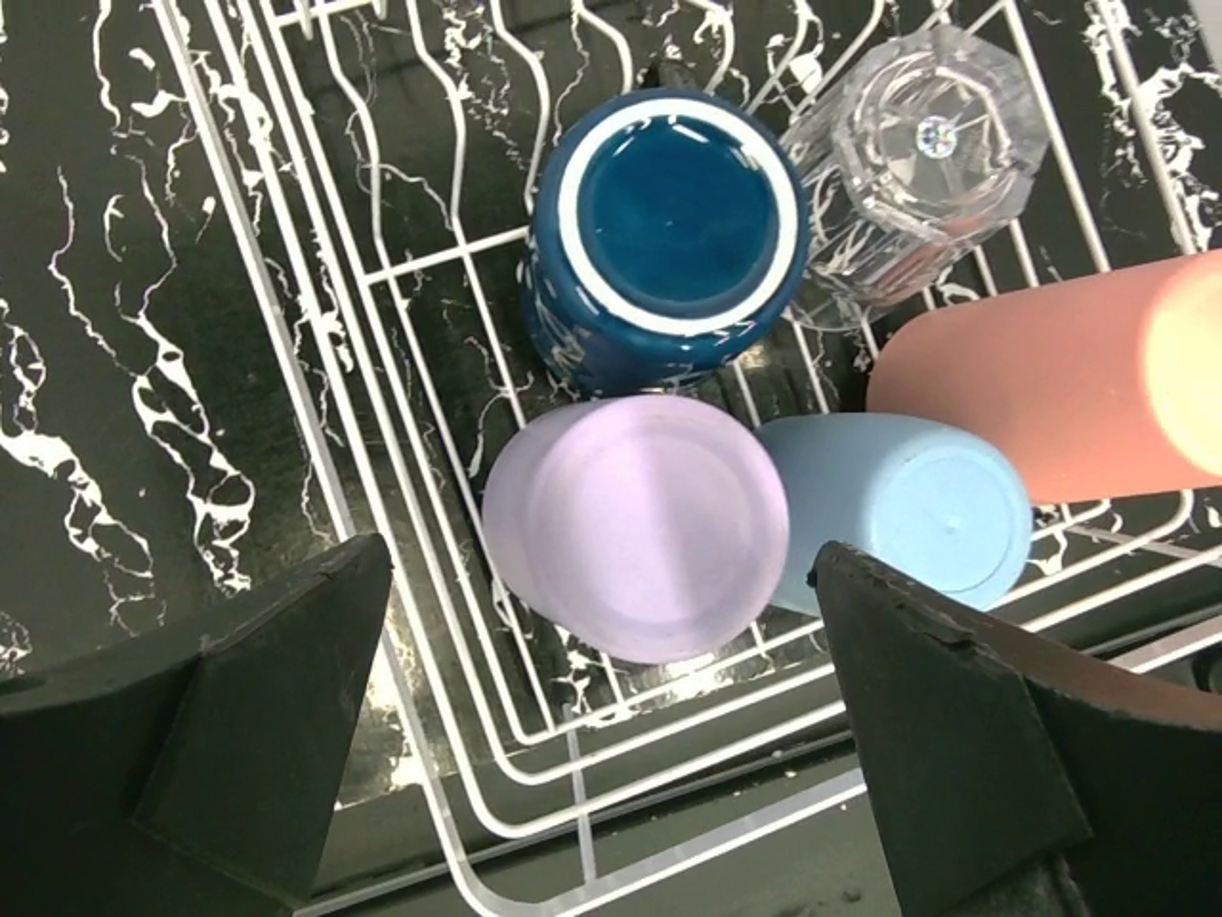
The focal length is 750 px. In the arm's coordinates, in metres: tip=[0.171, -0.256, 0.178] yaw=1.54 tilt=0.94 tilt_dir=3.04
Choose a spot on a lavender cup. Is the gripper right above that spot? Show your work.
Lavender cup: at (634, 526)
Going straight down, the gripper lands at: (597, 557)
Gap right in the picture ≈ 0.009 m
Gap up in the picture ≈ 0.007 m
Picture right, in the arm's axes = (cos(yaw), sin(yaw)) = (cos(1.54), sin(1.54)) = (0.031, 1.000)
Picture up, in the arm's axes = (-sin(yaw), cos(yaw)) = (-1.000, 0.031)
Move = gap right × picture right + gap up × picture up = 0.009 × (0.031, 1.000) + 0.007 × (-1.000, 0.031) = (-0.007, 0.009) m
Target = tip + move = (0.171, -0.256) + (-0.007, 0.009) = (0.164, -0.247) m
Distance to move = √((-0.007)² + 0.009²) = 0.011 m
Lined up (within 0.02 m)? 0.011 < 0.02, so yes
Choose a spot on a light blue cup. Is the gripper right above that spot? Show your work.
Light blue cup: at (898, 518)
Going straight down, the gripper lands at: (597, 557)
Gap right in the picture ≈ 0.084 m
Gap up in the picture ≈ 0.010 m
Picture right, in the arm's axes = (cos(yaw), sin(yaw)) = (cos(1.54), sin(1.54)) = (0.031, 1.000)
Picture up, in the arm's axes = (-sin(yaw), cos(yaw)) = (-1.000, 0.031)
Move = gap right × picture right + gap up × picture up = 0.084 × (0.031, 1.000) + 0.010 × (-1.000, 0.031) = (-0.007, 0.084) m
Target = tip + move = (0.171, -0.256) + (-0.007, 0.084) = (0.164, -0.172) m
Distance to move = √((-0.007)² + 0.084²) = 0.084 m
Lined up (within 0.02 m)? 0.084 ≥ 0.02, so no
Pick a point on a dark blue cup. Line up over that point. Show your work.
Dark blue cup: at (669, 230)
Going straight down, the gripper lands at: (597, 557)
Gap right in the picture ≈ 0.023 m
Gap up in the picture ≈ 0.093 m
Picture right, in the arm's axes = (cos(yaw), sin(yaw)) = (cos(1.54), sin(1.54)) = (0.031, 1.000)
Picture up, in the arm's axes = (-sin(yaw), cos(yaw)) = (-1.000, 0.031)
Move = gap right × picture right + gap up × picture up = 0.023 × (0.031, 1.000) + 0.093 × (-1.000, 0.031) = (-0.092, 0.026) m
Target = tip + move = (0.171, -0.256) + (-0.092, 0.026) = (0.079, -0.230) m
Distance to move = √((-0.092)² + 0.026²) = 0.096 m
Lined up before the move (within 0.02 m)? 0.096 ≥ 0.02, so no
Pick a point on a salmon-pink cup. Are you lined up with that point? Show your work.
Salmon-pink cup: at (1070, 383)
Going straight down, the gripper lands at: (597, 557)
Gap right in the picture ≈ 0.134 m
Gap up in the picture ≈ 0.048 m
Picture right, in the arm's axes = (cos(yaw), sin(yaw)) = (cos(1.54), sin(1.54)) = (0.031, 1.000)
Picture up, in the arm's axes = (-sin(yaw), cos(yaw)) = (-1.000, 0.031)
Move = gap right × picture right + gap up × picture up = 0.134 × (0.031, 1.000) + 0.048 × (-1.000, 0.031) = (-0.044, 0.135) m
Target = tip + move = (0.171, -0.256) + (-0.044, 0.135) = (0.127, -0.121) m
Distance to move = √((-0.044)² + 0.135²) = 0.142 m
Lined up (within 0.02 m)? 0.142 ≥ 0.02, so no
